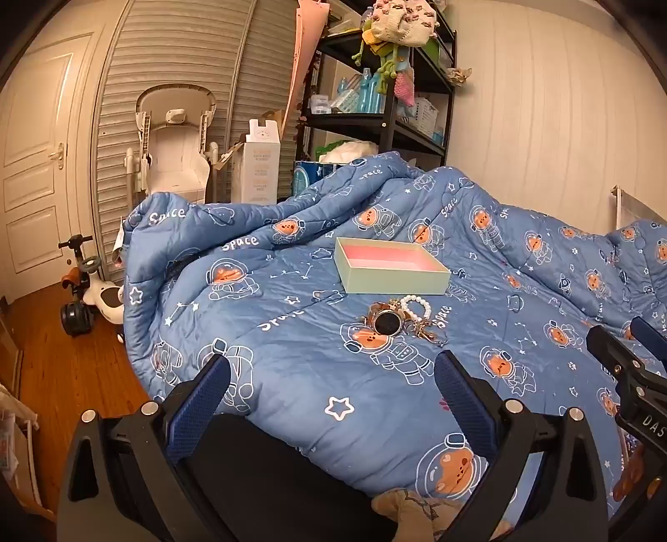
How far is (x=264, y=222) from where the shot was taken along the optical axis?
51.6cm

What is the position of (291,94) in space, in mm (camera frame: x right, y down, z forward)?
(-156, -703, 768)

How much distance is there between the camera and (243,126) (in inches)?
55.53

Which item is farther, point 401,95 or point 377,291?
point 401,95

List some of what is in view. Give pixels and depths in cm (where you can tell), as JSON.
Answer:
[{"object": "shallow rectangular box", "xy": [392, 267]}, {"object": "wooden floor", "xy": [63, 375]}, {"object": "panelled white door", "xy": [38, 159]}, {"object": "white pearl bracelet", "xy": [416, 307]}, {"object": "chain", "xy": [430, 334]}, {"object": "blue quilted comforter", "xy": [292, 367], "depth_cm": 24.8}]

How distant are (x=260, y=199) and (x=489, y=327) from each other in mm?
705

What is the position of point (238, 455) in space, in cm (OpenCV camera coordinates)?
(-8.2, 15.2, 17.4)

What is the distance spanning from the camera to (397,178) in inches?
26.81

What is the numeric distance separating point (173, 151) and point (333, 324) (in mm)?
1410

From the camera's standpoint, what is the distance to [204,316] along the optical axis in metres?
0.309

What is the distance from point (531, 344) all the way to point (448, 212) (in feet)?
1.319

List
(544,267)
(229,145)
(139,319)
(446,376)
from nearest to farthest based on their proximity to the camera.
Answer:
(446,376), (139,319), (544,267), (229,145)

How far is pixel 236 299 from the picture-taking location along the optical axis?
33.5cm

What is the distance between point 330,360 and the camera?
0.266 m

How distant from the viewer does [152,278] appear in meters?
0.338

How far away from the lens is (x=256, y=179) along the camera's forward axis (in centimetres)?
71.2

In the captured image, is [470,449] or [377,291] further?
[377,291]

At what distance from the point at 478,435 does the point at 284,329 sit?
0.259 m
